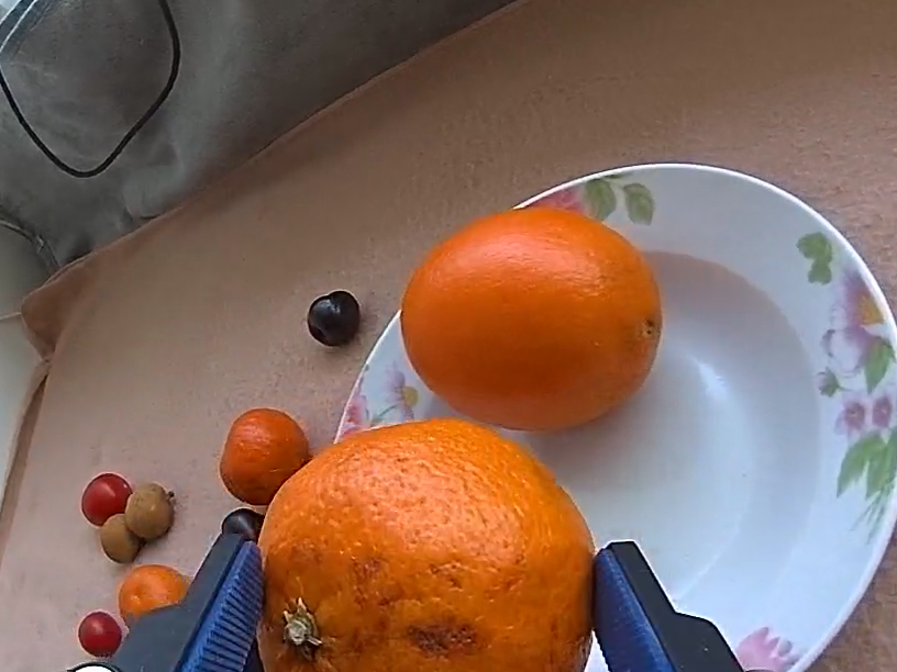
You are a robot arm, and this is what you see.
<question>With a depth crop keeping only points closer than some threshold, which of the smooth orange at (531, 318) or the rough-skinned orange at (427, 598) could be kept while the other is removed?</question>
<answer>The rough-skinned orange</answer>
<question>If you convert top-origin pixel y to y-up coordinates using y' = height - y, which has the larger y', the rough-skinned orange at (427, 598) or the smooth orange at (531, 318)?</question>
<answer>The smooth orange</answer>
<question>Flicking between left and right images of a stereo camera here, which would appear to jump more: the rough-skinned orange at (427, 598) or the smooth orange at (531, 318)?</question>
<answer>The rough-skinned orange</answer>
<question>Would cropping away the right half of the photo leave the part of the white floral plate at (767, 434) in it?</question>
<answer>No</answer>
